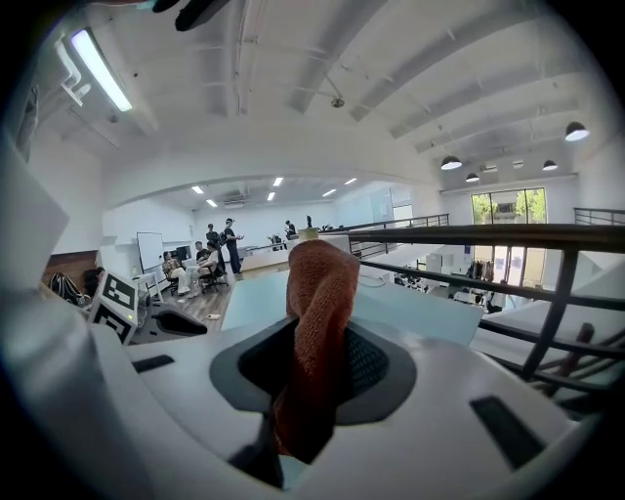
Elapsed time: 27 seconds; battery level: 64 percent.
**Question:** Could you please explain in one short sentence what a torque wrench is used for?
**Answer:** A torque wrench is used to tighten a bolt or nut to a specific torque.

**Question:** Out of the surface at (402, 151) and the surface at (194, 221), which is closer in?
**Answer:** surface at (402, 151)

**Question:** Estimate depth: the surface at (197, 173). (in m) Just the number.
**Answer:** 1.94

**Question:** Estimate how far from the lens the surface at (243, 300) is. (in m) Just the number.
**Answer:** 0.72

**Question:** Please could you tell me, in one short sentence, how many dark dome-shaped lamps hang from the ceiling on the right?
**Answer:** There are four dome-shaped lamps hanging on the right.

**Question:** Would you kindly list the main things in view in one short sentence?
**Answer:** I can see a reddish-brown cloth, black railings, a whiteboard, hanging lamps, black-and-white markers, a large window and several people.

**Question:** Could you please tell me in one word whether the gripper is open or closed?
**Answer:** Closed

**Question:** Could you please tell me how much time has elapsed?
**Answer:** 27 seconds

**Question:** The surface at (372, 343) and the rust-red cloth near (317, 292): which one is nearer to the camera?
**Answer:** surface at (372, 343)

